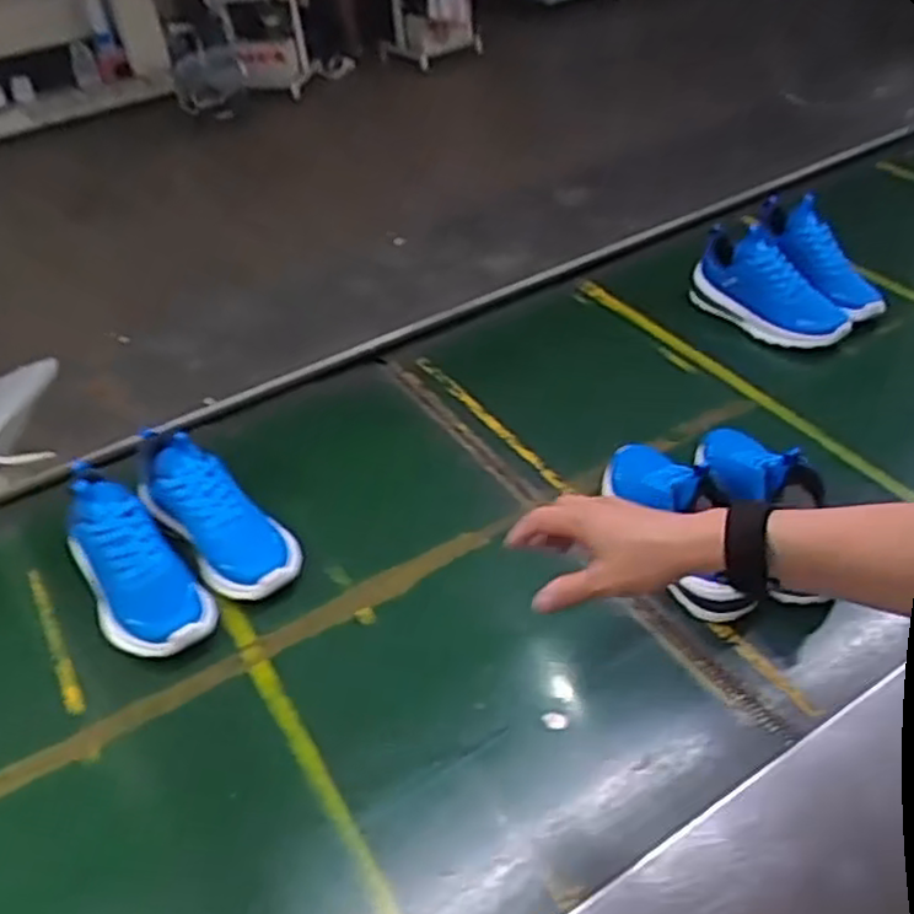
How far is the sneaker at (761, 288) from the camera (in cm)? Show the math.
Edges: (713, 229), (833, 345)
Physical size across the view: about 23.4 cm
Apparent size = sqrt((833 - 713)^2 + (345 - 229)^2) = 167 px
Focal length: about 880 px
Distance = focal length * physical size / apparent size = 880 * 23.4 / 167 = 123.3 cm
